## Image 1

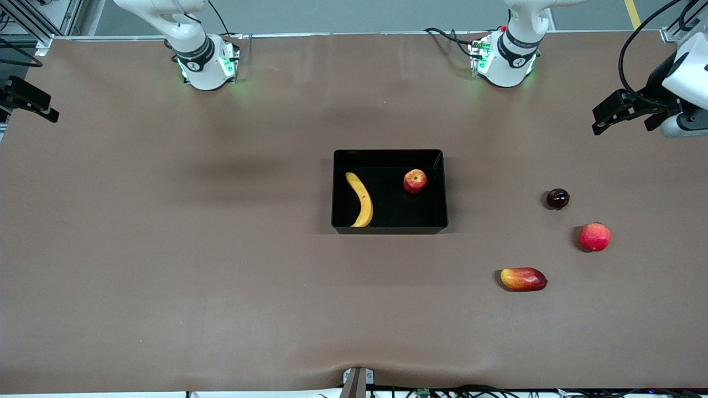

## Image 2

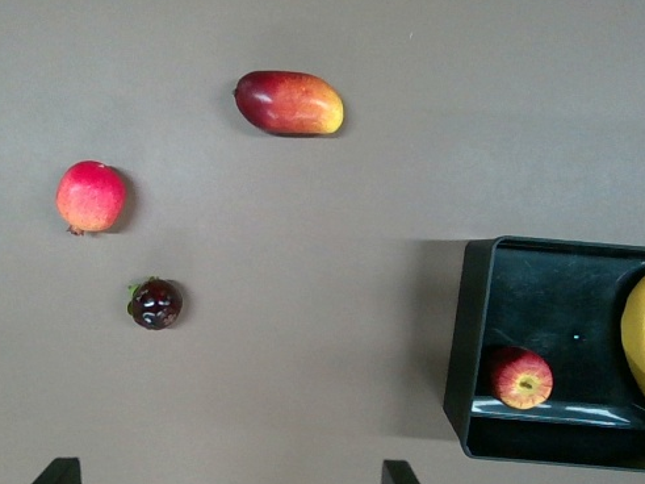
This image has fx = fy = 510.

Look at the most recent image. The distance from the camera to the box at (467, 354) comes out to 0.57 meters.
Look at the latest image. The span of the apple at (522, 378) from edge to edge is 0.07 meters.
